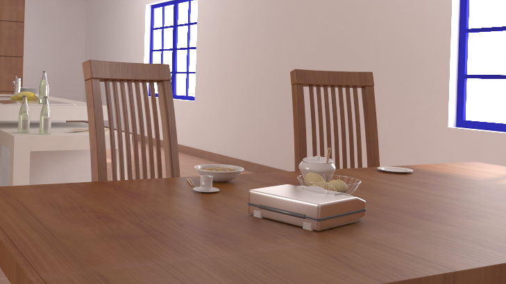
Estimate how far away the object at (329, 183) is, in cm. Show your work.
Edge pixels: (298, 177), (358, 187)
Real span ≈ 14.8 cm
Span in the image = √((358 − 298)² + (187 − 177)²) = 61 px
Focal length ≈ 620 px
Distance = focal length × real span / span in the image = 620 × 14.8 / 61 = 150.4 cm
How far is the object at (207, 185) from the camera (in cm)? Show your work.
Edge pixels: (192, 188), (218, 188)
Real span ≈ 6.4 cm
Span in the image = 218 − 192 = 26 px
Distance = focal length × real span / span in the image = 620 × 6.4 / 26 = 152.6 cm
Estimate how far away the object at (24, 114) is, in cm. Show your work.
Edge pixels: (24, 95), (24, 133)
Real span ≈ 23.6 cm
Span in the image = 133 − 95 = 38 px
Distance = focal length × real span / span in the image = 620 × 23.6 / 38 = 385.1 cm
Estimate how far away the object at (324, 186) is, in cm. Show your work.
Edge pixels: (311, 184), (338, 190)
Real span ≈ 6.6 cm
Span in the image = √((338 − 311)² + (190 − 184)²) = 28 px
Distance = focal length × real span / span in the image = 620 × 6.6 / 28 = 146.1 cm
